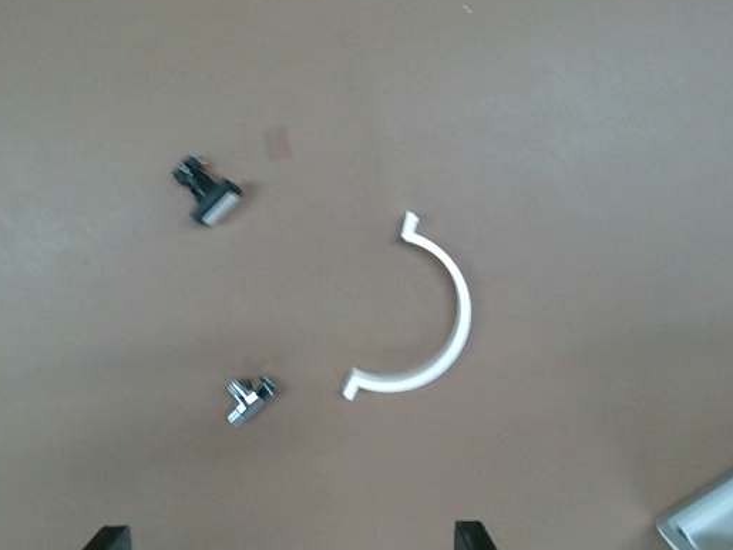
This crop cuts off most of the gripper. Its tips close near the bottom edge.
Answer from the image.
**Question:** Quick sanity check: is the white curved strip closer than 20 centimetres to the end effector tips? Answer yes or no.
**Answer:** no

